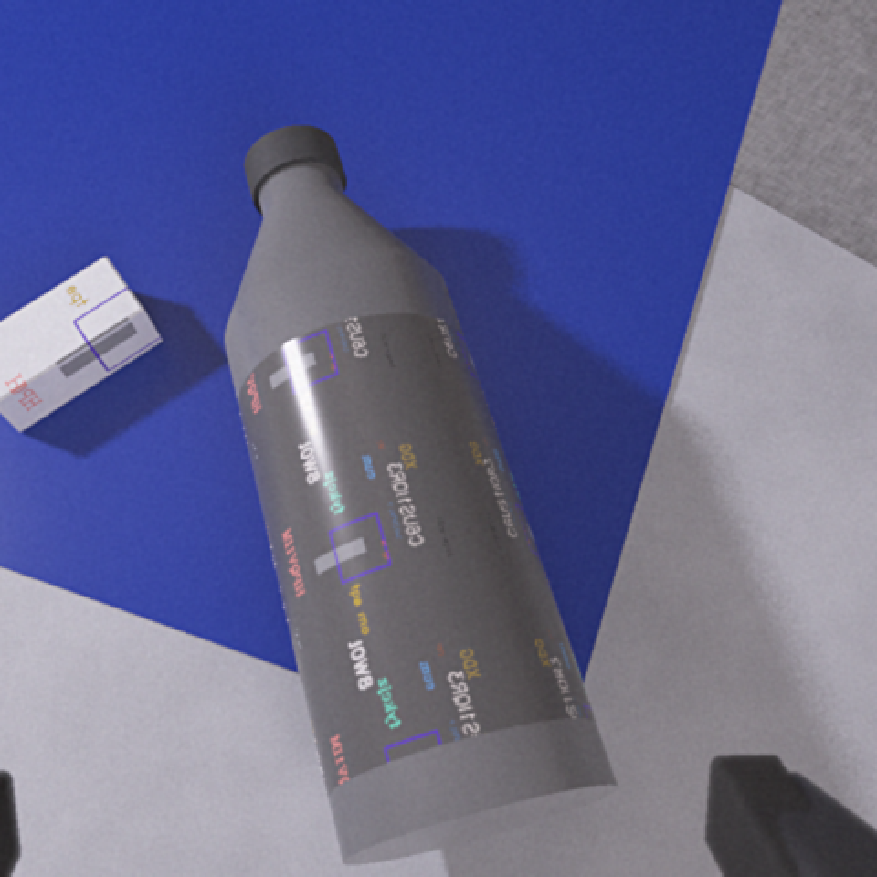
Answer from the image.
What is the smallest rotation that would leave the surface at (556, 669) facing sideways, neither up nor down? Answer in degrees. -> Roughly 37°.
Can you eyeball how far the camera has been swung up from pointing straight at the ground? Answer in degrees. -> Roughly 24°.
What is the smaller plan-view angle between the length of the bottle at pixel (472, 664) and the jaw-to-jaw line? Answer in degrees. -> Roughly 77°.
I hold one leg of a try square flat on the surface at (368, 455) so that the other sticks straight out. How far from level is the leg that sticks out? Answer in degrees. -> Roughly 88°.
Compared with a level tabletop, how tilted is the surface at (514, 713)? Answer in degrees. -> Roughly 24°.
